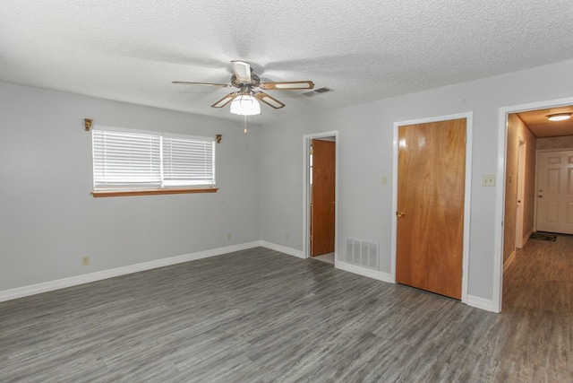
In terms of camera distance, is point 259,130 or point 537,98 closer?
point 537,98

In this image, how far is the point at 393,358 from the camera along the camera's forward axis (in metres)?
2.35

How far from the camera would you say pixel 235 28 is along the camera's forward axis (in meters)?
2.07

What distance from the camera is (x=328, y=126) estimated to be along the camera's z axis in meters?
4.70

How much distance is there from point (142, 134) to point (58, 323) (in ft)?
8.79

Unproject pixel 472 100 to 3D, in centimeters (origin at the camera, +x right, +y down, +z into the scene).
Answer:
(207, -101, 322)

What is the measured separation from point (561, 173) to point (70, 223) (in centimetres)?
999

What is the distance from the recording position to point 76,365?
226cm

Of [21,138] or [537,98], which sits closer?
[537,98]

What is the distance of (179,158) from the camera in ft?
16.0

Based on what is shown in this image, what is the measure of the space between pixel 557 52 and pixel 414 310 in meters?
2.74

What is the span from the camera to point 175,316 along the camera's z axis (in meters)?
3.05

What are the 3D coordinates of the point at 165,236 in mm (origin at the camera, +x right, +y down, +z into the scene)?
(-1977, 730, 4707)

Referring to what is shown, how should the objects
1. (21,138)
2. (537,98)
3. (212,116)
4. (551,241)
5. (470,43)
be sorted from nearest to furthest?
(470,43), (537,98), (21,138), (212,116), (551,241)

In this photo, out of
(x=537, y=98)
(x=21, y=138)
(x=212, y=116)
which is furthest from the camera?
(x=212, y=116)

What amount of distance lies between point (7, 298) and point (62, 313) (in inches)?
38.0

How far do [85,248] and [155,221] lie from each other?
0.96 meters

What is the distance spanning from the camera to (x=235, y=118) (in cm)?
534

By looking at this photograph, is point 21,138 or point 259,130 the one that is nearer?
point 21,138

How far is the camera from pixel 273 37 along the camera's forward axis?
2203 mm

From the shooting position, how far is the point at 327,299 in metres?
3.46

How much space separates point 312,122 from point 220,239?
8.87 feet

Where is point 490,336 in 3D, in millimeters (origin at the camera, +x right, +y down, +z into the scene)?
(1868, 1330, 2648)
